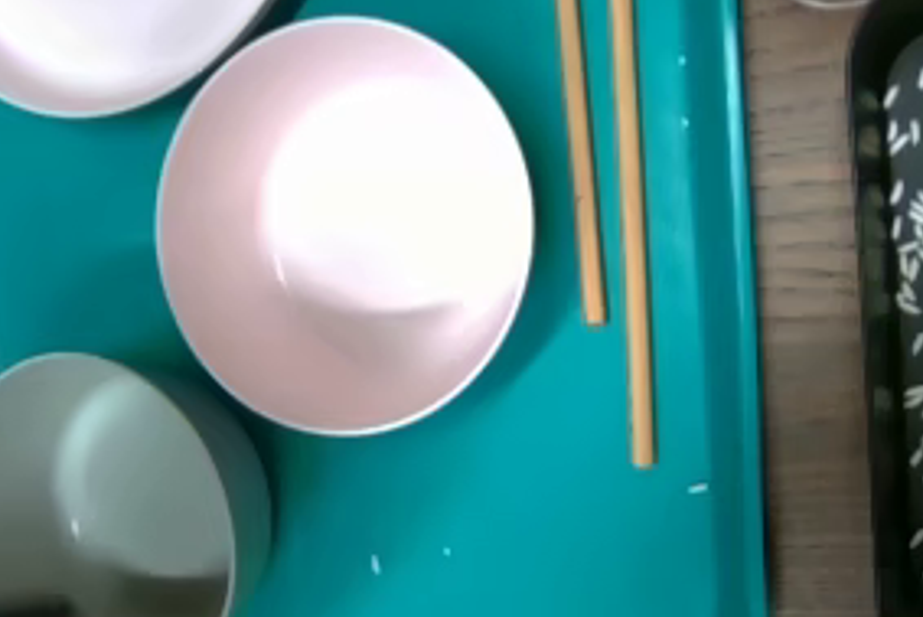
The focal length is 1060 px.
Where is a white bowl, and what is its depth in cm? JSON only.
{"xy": [340, 194], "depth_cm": 34.7}
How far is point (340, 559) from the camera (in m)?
0.367
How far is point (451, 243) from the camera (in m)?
0.335
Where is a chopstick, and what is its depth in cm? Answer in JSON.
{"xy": [582, 135], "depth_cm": 31.7}
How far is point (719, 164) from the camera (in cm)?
30.3
